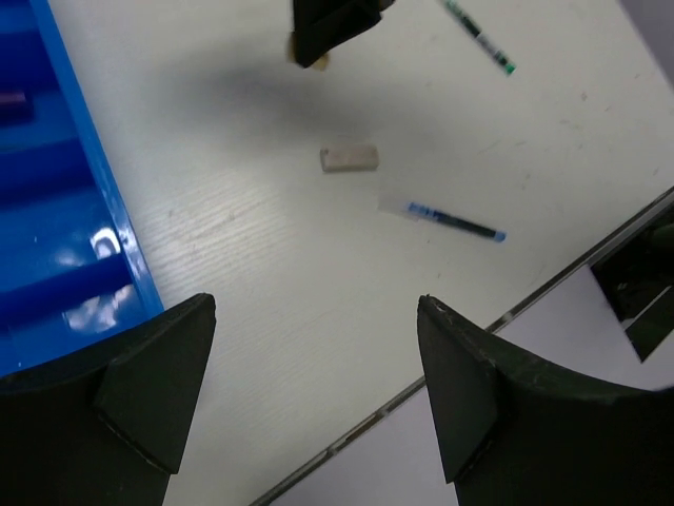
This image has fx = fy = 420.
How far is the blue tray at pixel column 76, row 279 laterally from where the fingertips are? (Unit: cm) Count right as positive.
-15.7

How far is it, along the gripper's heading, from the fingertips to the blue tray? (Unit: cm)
7.2

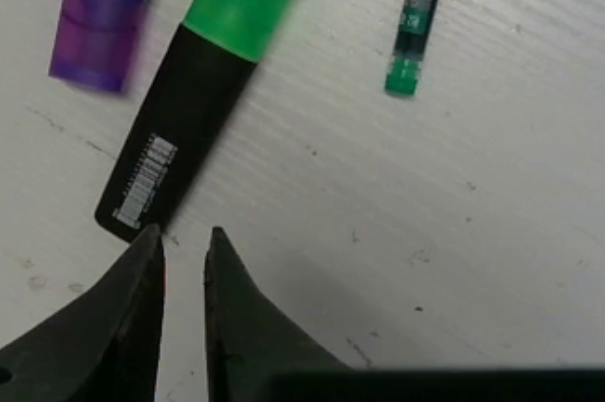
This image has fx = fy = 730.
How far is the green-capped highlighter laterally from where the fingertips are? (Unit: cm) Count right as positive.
0.9

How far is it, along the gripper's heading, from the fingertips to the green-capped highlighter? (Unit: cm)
8.9

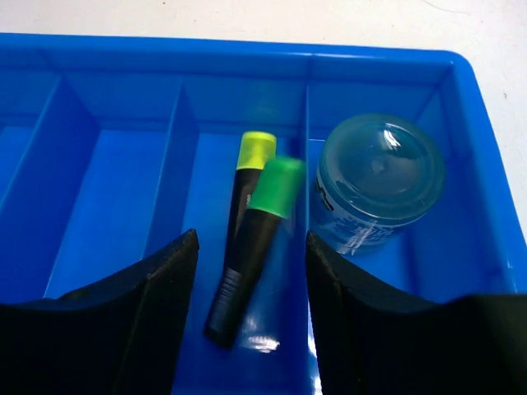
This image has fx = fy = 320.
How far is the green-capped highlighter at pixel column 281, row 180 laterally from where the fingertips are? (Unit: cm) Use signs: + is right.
1.6

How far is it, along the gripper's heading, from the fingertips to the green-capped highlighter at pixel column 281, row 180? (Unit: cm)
5.1

